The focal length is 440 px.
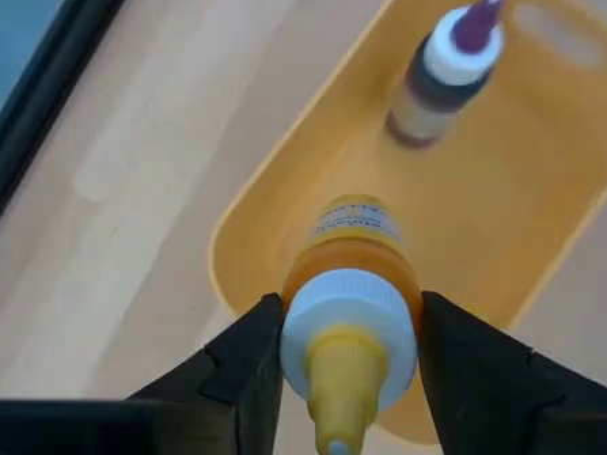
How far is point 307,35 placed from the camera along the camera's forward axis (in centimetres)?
28.1

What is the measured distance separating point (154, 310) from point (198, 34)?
6.90 inches

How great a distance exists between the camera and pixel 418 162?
269mm

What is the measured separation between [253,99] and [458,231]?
0.490 ft

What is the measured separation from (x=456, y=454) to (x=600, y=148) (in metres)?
0.219

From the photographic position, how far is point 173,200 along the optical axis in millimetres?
269

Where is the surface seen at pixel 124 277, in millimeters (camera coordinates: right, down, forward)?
(-109, 31, 264)

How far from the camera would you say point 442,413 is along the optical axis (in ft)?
0.281

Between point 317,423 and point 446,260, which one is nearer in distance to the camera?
point 317,423

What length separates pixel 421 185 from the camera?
0.268m

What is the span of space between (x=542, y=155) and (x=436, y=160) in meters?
0.064

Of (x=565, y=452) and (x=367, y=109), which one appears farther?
(x=367, y=109)

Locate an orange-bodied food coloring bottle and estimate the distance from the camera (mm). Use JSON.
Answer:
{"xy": [351, 279], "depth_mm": 92}

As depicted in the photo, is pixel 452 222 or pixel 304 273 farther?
pixel 452 222

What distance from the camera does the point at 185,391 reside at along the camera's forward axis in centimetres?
5.9

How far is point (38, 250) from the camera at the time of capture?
266 millimetres

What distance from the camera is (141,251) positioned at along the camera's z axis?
10.48 inches

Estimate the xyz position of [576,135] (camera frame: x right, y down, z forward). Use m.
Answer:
(0.154, -0.052, 0.250)
